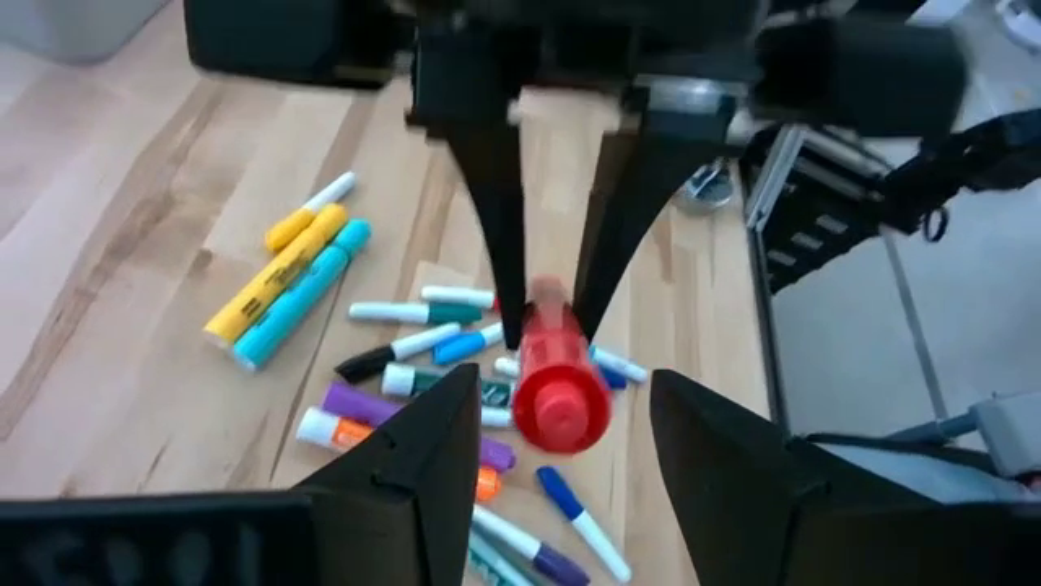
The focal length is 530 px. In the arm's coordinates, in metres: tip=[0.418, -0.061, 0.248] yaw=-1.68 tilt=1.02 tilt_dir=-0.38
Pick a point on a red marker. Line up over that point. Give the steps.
Red marker: at (561, 399)
Spot straight below the gripper: (573, 389)
Error right in the image ≈ -0.009 m
Error up in the image ≈ -0.009 m
Image right, in the arm's axes = (cos(yaw), sin(yaw)) = (cos(-1.68), sin(-1.68)) = (-0.109, -0.994)
Image up, in the arm's axes = (-sin(yaw), cos(yaw)) = (0.994, -0.109)
Move = error right × image right + error up × image up = -0.009 × (-0.109, -0.994) + (-0.009) × (0.994, -0.109) = (-0.008, 0.010) m
Target = tip + move = (0.418, -0.061) + (-0.008, 0.010) = (0.410, -0.051) m
Distance to move = √((-0.008)² + 0.010²) = 0.013 m
Lined up before moving (within 0.02 m)? 0.013 < 0.02, so yes
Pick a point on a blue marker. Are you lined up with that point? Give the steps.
Blue marker: at (254, 349)
Spot straight below the gripper: (573, 389)
Error right in the image ≈ -0.086 m
Error up in the image ≈ 0.098 m
Image right, in the arm's axes = (cos(yaw), sin(yaw)) = (cos(-1.68), sin(-1.68)) = (-0.109, -0.994)
Image up, in the arm's axes = (-sin(yaw), cos(yaw)) = (0.994, -0.109)
Move = error right × image right + error up × image up = -0.086 × (-0.109, -0.994) + 0.098 × (0.994, -0.109) = (0.107, 0.075) m
Target = tip + move = (0.418, -0.061) + (0.107, 0.075) = (0.525, 0.014) m
Distance to move = √(0.107² + 0.075²) = 0.131 m
Lined up (within 0.02 m)? 0.131 ≥ 0.02, so no
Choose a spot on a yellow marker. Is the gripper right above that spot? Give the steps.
Yellow marker: at (236, 316)
Spot straight below the gripper: (573, 389)
Error right in the image ≈ -0.100 m
Error up in the image ≈ 0.116 m
Image right, in the arm's axes = (cos(yaw), sin(yaw)) = (cos(-1.68), sin(-1.68)) = (-0.109, -0.994)
Image up, in the arm's axes = (-sin(yaw), cos(yaw)) = (0.994, -0.109)
Move = error right × image right + error up × image up = -0.100 × (-0.109, -0.994) + 0.116 × (0.994, -0.109) = (0.126, 0.087) m
Target = tip + move = (0.418, -0.061) + (0.126, 0.087) = (0.544, 0.026) m
Distance to move = √(0.126² + 0.087²) = 0.153 m
Lined up (within 0.02 m)? 0.153 ≥ 0.02, so no
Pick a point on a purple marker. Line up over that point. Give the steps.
Purple marker: at (348, 401)
Spot straight below the gripper: (573, 389)
Error right in the image ≈ -0.031 m
Error up in the image ≈ 0.078 m (as if seen from straight overhead; perspective puts the point's pixel below the landing spot)
Image right, in the arm's axes = (cos(yaw), sin(yaw)) = (cos(-1.68), sin(-1.68)) = (-0.109, -0.994)
Image up, in the arm's axes = (-sin(yaw), cos(yaw)) = (0.994, -0.109)
Move = error right × image right + error up × image up = -0.031 × (-0.109, -0.994) + 0.078 × (0.994, -0.109) = (0.081, 0.022) m
Target = tip + move = (0.418, -0.061) + (0.081, 0.022) = (0.499, -0.039) m
Distance to move = √(0.081² + 0.022²) = 0.084 m
Lined up before moving (within 0.02 m)? 0.084 ≥ 0.02, so no
